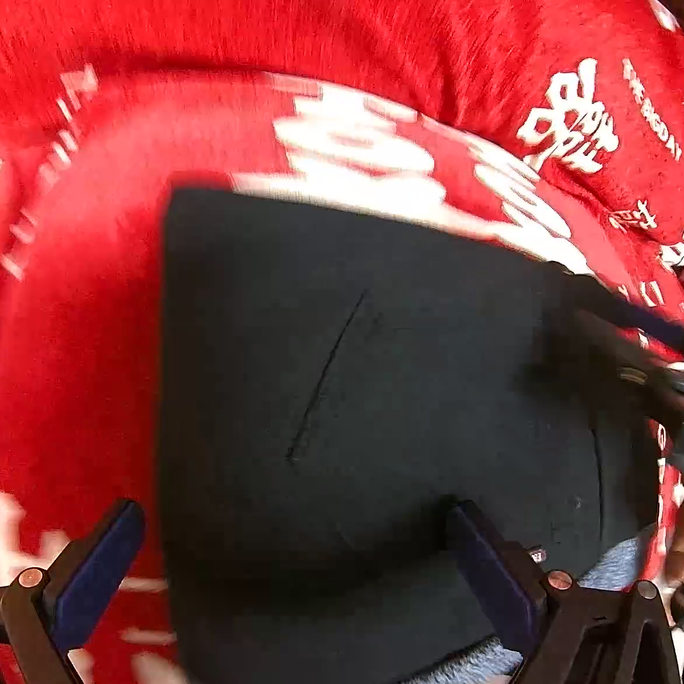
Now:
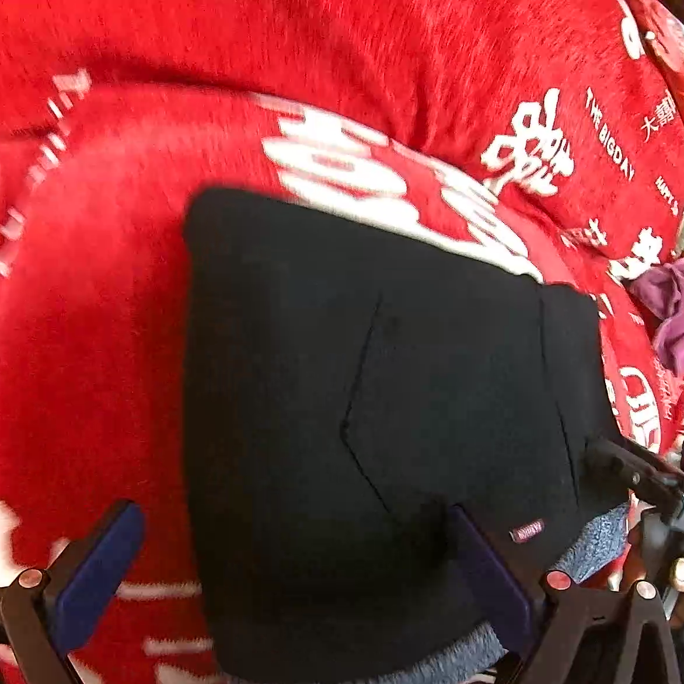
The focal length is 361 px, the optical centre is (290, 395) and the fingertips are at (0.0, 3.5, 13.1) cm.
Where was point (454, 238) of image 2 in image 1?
[485, 219]
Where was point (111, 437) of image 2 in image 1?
[115, 435]
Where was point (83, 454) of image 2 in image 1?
[88, 451]
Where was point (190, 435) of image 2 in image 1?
[164, 441]
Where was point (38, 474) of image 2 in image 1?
[46, 469]
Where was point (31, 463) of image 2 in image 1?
[40, 458]
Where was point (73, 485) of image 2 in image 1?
[79, 481]
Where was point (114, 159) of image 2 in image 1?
[122, 154]
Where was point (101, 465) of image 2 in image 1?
[106, 462]
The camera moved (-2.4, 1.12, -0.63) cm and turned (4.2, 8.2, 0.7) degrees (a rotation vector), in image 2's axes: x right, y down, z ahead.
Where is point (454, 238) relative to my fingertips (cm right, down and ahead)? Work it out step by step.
Match in image 1: (485, 219)
Lens distortion: too large to triangulate
Estimated depth ≈ 27.3 cm
Right of the camera ≈ 14.4 cm
Down from the camera ≈ -13.8 cm
Offset = (right, down, depth) - fingertips = (14.4, -13.8, 27.3) - (0.0, 3.5, 13.1) = (14.4, -17.3, 14.2) cm
Between the fingers? no
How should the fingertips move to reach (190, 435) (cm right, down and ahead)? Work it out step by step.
Match in image 1: (164, 441)
Lens distortion: small
With the camera's turn undone = (164, 441) rotated by (-4.2, -8.2, -0.7) degrees = (101, 474)
Disparity in x = 101 - 190 = -89 px
Pixels from centre = 101 - 290 = -189 px
Depth = (focal length * move right - pixels from centre * move ahead) / disparity = (361 * (-2.4) - (-189) * (-0.63)) / (-89) = (-866.4 - 119.07) / (-89) = -985.47 / (-89) = 11.1 cm
Right of the camera = (x - centre x) * depth / focal length = (190 - 290) * 11.1 / 361 = -3.1 cm
Down from the camera = (y - centre y) * depth / focal length = (435 - 395) * 11.1 / 361 = 1.2 cm
Offset = (right, down, depth) - fingertips = (-3.1, 1.2, 11.1) - (0.0, 3.5, 13.1) = (-3.1, -2.3, -2.0) cm
Between the fingers? no
